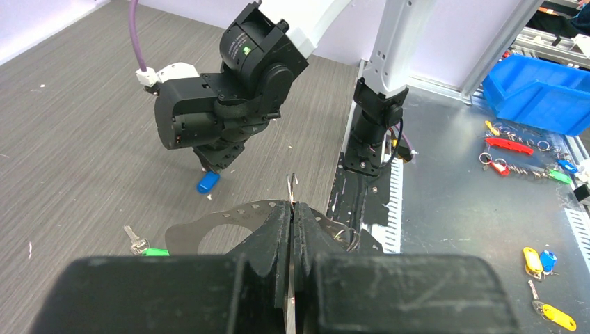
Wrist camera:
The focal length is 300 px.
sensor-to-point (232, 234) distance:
17.9 inches
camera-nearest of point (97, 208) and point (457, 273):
point (457, 273)
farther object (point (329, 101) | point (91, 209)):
point (329, 101)
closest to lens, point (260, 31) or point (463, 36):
point (260, 31)
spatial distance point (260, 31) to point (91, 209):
14.4 inches
